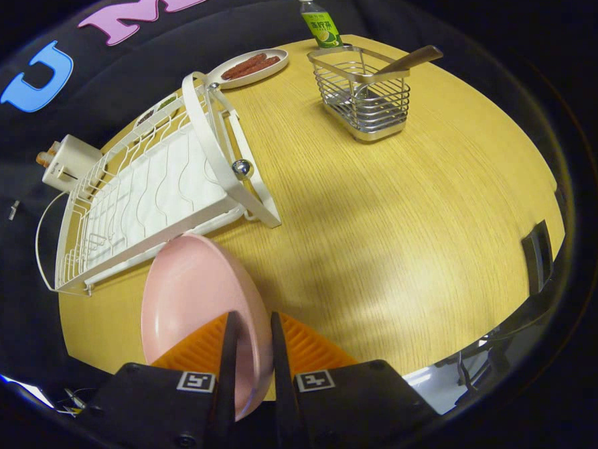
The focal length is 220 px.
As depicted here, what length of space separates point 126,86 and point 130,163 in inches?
16.00

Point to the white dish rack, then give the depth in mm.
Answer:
(157, 188), 273 mm

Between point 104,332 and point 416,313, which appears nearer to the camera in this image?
point 416,313

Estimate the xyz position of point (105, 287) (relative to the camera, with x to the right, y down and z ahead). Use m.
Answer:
(-0.318, 0.124, 0.247)

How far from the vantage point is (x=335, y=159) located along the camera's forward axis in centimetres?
22.7

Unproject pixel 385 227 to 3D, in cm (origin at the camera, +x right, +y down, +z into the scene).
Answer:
(7.8, 0.3, 18.7)

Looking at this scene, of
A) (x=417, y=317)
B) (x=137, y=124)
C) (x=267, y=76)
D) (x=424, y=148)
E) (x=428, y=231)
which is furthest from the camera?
(x=137, y=124)

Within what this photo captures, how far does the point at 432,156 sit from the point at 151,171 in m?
0.40

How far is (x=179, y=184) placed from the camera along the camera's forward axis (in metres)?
0.26

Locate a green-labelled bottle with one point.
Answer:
[320,25]

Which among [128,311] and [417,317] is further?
[128,311]

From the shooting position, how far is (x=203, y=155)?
0.886 ft

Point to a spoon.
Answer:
(410, 60)

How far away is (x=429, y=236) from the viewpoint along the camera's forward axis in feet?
0.57

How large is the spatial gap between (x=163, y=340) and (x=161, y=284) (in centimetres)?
7.4

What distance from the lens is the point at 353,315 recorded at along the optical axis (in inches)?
6.39

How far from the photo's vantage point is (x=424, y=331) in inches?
5.51

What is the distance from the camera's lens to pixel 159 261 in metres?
0.19

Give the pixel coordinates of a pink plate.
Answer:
(194, 296)

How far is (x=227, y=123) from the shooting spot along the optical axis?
28.5 centimetres

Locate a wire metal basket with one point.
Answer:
[365, 97]

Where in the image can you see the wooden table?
[390,216]

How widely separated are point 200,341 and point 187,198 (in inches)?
8.08
